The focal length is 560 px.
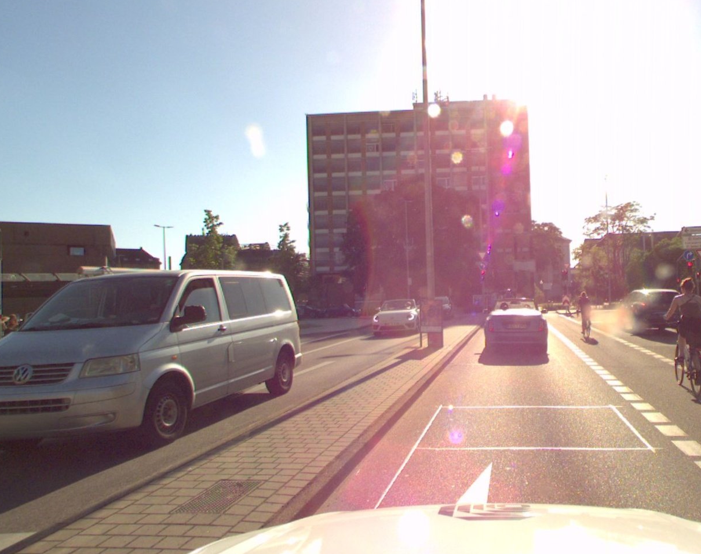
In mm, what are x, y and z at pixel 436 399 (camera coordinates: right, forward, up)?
(1250, 7955, -1745)

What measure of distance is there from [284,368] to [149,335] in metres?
3.03

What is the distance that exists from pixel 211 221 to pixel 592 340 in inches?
731

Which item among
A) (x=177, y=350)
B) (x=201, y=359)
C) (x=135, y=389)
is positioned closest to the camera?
(x=135, y=389)

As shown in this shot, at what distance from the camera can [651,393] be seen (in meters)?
7.61

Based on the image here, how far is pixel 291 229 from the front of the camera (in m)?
34.6

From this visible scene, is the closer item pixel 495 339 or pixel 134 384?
pixel 134 384

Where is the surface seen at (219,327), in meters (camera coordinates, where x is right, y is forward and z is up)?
(-1.57, 7.71, -0.64)

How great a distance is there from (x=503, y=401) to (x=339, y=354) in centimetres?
813

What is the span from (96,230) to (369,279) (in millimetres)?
37034

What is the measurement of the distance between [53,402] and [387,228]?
2975 inches

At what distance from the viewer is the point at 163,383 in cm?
651

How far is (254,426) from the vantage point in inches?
250

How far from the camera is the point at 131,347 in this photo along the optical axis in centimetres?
640

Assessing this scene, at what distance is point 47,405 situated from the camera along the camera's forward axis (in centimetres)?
631

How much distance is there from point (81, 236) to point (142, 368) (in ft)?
140

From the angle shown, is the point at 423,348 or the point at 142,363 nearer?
the point at 142,363

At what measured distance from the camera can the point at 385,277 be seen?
256 ft

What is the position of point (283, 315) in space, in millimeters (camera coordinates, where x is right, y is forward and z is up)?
(-1005, 9548, -627)

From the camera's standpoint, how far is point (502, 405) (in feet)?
23.7

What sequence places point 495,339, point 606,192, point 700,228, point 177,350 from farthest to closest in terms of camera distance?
point 606,192 > point 700,228 > point 495,339 > point 177,350

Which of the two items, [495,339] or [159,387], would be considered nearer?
[159,387]

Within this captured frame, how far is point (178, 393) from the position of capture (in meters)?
6.77
